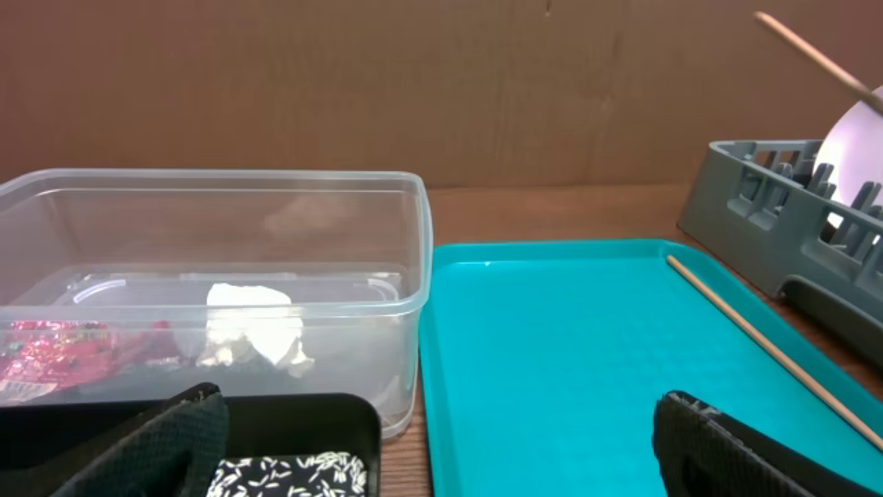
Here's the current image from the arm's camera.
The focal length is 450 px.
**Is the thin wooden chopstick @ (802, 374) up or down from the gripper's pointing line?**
down

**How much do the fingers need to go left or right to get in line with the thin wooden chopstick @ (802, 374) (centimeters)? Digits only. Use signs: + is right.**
26.8

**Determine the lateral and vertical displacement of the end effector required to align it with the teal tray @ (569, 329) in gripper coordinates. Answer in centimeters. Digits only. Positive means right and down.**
10.4, 15.0

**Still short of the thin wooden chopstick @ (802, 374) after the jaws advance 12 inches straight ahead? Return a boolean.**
false

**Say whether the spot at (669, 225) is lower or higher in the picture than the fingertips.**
higher

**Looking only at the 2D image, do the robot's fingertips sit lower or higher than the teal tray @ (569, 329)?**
lower

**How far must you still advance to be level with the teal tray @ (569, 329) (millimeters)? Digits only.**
233

